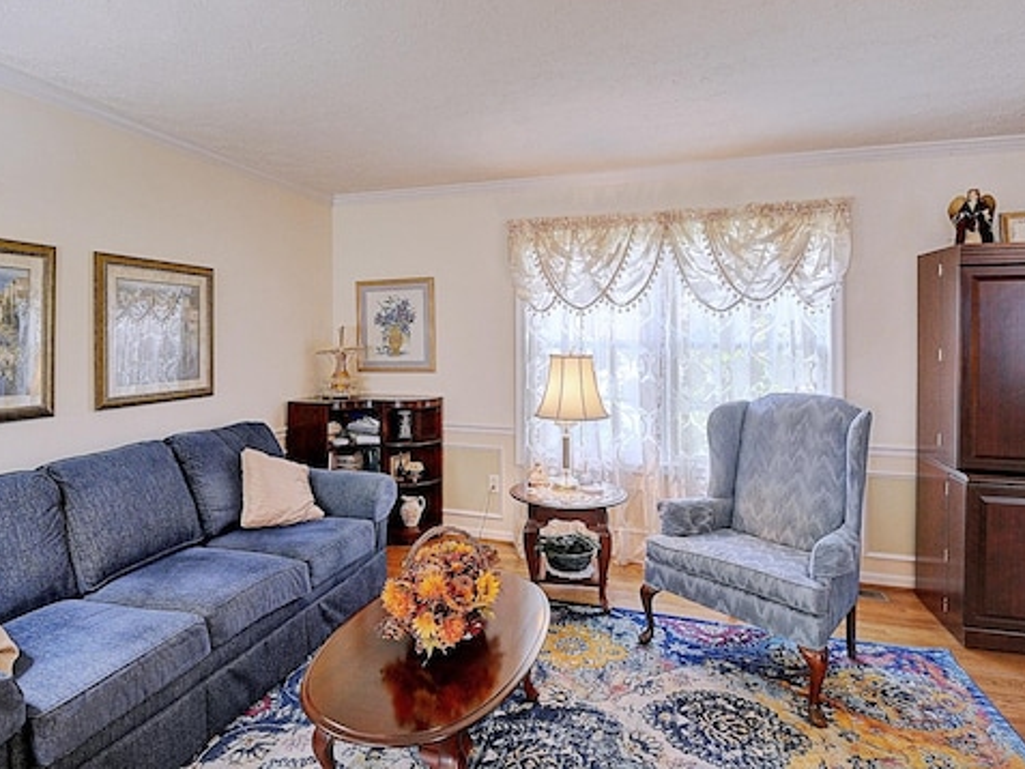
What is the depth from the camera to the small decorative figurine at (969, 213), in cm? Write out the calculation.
Opposite edges: (972, 188), (971, 243)
Actual size across the line of sight ≈ 27.7 cm
Size in the image = sqrt((972 - 971)^2 + (243 - 188)^2) = 55 px
Focal length ≈ 700 px
Distance from the camera = focal length * actual size / size in the image = 700 * 27.7 / 55 = 352.5 cm
